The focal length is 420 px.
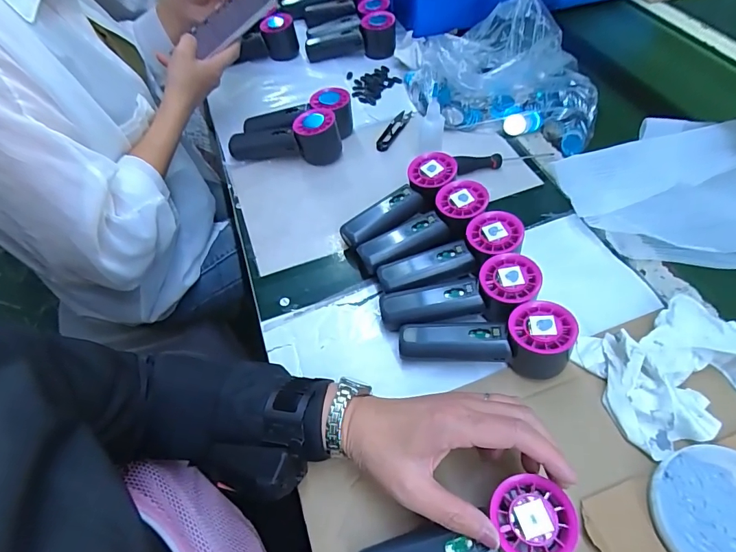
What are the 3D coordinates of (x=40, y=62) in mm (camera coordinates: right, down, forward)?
(-311, -201, 410)

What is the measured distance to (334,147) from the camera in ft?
1.97

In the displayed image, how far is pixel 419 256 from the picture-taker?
0.45m

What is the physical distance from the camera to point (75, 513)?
19.7cm

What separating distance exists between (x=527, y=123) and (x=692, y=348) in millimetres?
374

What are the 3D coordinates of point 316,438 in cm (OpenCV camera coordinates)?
(-4.0, 12.7, 31.6)

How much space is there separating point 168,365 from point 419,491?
0.24 metres

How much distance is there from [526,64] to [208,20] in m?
0.46

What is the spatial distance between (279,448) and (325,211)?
326mm

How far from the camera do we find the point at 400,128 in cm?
62.6

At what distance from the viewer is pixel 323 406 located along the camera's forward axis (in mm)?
323

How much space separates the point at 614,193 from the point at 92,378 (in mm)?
564

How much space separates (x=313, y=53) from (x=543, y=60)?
0.40 m

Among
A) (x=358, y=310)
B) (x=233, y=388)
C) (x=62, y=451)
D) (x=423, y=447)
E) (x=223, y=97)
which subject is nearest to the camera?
(x=62, y=451)

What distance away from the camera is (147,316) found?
63.3 centimetres

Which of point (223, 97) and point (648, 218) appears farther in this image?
point (223, 97)

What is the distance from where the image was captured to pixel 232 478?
1.013ft

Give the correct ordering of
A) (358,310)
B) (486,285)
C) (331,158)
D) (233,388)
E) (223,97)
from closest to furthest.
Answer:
(233,388)
(486,285)
(358,310)
(331,158)
(223,97)

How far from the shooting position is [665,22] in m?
0.82

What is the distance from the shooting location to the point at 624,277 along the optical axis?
17.58 inches

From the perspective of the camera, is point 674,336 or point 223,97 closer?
point 674,336

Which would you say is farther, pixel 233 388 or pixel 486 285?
pixel 486 285

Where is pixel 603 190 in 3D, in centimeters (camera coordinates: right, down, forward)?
(28.7, -10.3, 51.0)
